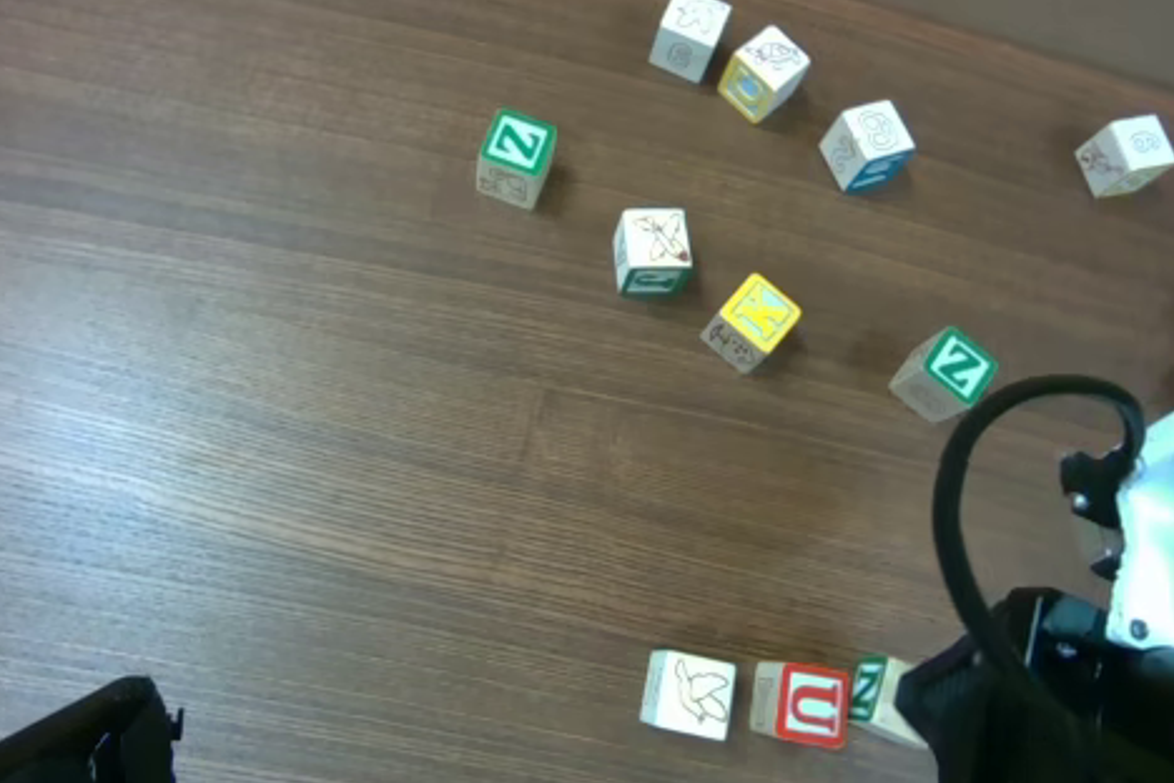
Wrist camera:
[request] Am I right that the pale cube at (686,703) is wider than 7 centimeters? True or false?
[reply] False
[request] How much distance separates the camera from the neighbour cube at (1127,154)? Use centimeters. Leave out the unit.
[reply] 43.2
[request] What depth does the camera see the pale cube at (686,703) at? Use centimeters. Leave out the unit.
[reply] 32.8
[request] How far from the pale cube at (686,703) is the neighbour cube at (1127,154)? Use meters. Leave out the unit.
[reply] 0.376
